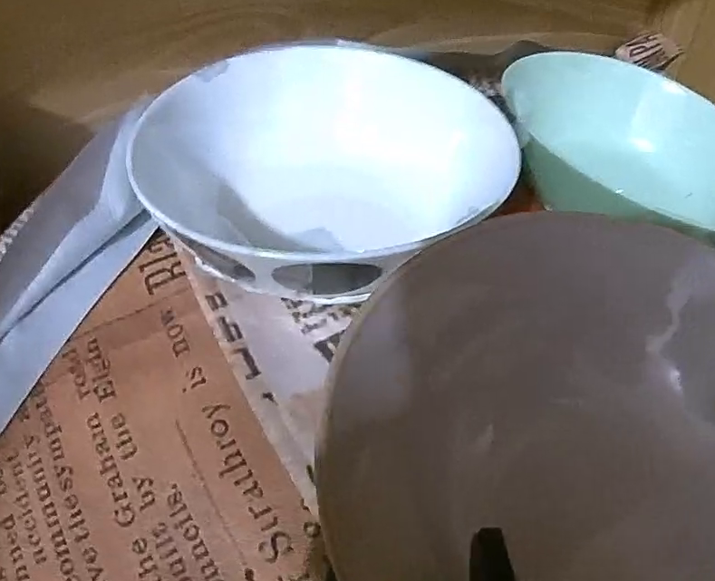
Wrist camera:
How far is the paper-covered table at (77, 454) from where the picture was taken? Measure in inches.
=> I'd say 6.3 in.
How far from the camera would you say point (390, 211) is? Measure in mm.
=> It's about 234 mm away.
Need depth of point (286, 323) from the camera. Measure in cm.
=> The depth is 19.8 cm.
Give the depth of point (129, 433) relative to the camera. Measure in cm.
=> Estimated at 16.6 cm.
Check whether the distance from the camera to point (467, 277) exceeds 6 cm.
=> Yes
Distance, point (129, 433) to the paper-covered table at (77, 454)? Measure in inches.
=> Approximately 0.8 in.
